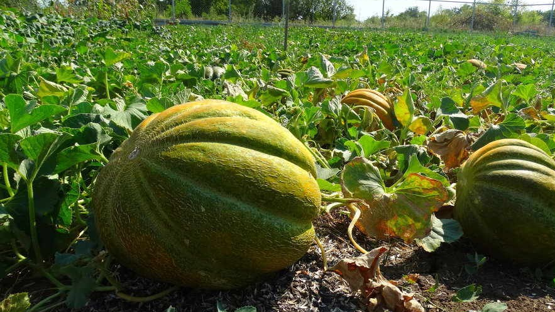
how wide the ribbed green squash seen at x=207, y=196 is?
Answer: 0.270 m
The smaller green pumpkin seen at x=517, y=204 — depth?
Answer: 0.936 m
